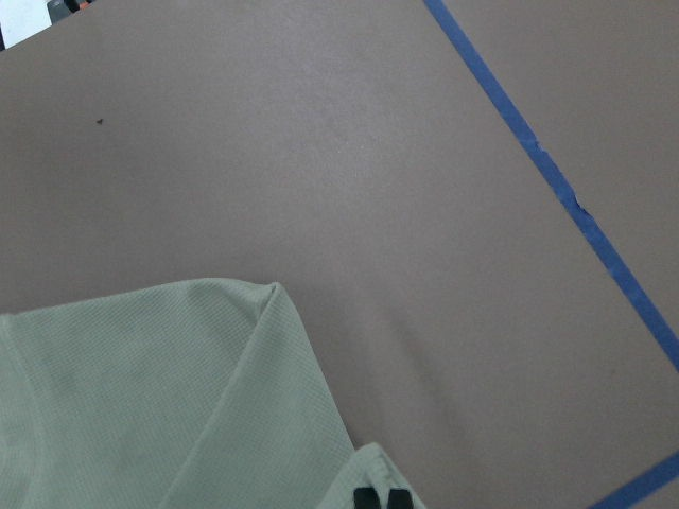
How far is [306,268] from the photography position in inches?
10.91

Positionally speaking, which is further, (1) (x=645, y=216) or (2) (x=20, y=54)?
(2) (x=20, y=54)

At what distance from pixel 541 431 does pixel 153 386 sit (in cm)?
20.7

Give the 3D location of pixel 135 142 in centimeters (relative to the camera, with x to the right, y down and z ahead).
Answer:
(-12.5, -6.7, 29.9)

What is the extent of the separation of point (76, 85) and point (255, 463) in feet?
0.833

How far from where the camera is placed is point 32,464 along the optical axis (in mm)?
260

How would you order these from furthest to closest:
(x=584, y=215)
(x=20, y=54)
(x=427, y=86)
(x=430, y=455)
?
1. (x=20, y=54)
2. (x=427, y=86)
3. (x=584, y=215)
4. (x=430, y=455)

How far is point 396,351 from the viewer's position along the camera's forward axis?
0.265 metres

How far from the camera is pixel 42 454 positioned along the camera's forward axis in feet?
0.856

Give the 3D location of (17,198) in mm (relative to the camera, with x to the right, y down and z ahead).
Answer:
(-195, -33, 296)

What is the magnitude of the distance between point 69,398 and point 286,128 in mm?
195

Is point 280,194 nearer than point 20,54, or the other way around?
point 280,194

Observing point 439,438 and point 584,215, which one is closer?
point 439,438

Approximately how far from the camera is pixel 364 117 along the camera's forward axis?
29.4 cm

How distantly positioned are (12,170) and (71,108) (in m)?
0.052

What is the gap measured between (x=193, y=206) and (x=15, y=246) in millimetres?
108

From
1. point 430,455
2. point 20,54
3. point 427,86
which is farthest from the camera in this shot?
point 20,54

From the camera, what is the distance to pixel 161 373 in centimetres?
26.7

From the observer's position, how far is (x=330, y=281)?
0.902ft

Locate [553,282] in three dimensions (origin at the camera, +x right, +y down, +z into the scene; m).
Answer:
(0.116, 0.016, 0.268)

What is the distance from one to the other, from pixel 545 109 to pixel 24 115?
1.049ft

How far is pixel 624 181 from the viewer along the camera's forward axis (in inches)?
10.92

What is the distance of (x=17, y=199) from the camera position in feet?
0.969
